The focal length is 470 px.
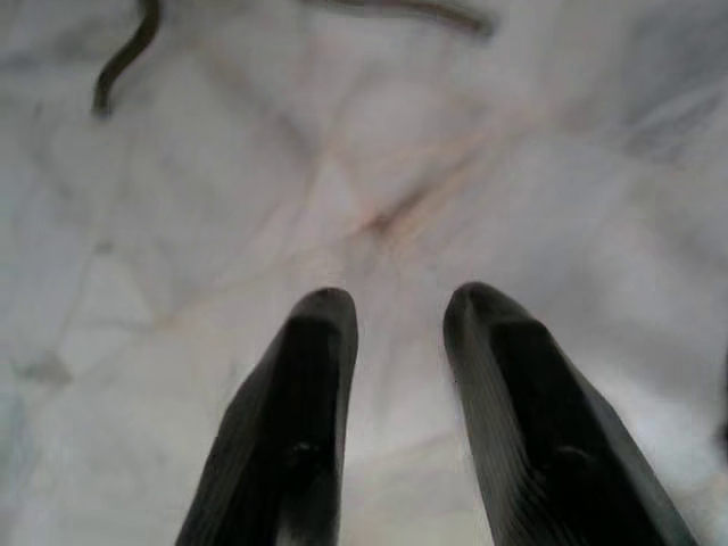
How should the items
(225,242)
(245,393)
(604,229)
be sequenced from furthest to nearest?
(225,242)
(604,229)
(245,393)

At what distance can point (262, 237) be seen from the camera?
29.95 inches

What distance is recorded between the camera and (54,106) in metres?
0.83

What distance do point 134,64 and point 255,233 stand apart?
38.0 cm

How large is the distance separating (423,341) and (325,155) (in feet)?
1.10

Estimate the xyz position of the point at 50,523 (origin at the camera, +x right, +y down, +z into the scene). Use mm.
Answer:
(-562, 447, 819)

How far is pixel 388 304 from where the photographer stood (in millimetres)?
686

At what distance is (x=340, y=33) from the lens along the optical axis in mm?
768

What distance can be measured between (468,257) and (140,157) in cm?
58.5

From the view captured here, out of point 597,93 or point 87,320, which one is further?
point 87,320

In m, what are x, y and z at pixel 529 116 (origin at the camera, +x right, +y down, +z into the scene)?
(0.247, -0.236, 0.702)

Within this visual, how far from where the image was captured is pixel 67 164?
32.51 inches

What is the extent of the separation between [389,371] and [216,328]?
300 millimetres

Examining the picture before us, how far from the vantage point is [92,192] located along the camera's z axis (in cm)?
81.6

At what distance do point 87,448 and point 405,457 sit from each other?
1.849 feet

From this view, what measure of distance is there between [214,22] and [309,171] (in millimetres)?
322

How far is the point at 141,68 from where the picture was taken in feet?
2.65

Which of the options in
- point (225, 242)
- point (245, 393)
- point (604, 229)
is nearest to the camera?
point (245, 393)

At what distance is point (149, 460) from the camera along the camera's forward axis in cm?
78.5

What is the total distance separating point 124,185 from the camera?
806mm

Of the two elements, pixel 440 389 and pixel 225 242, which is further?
pixel 225 242

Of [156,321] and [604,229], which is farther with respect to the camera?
[156,321]

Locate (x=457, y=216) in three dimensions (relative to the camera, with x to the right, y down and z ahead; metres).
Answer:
(0.132, -0.080, 0.674)
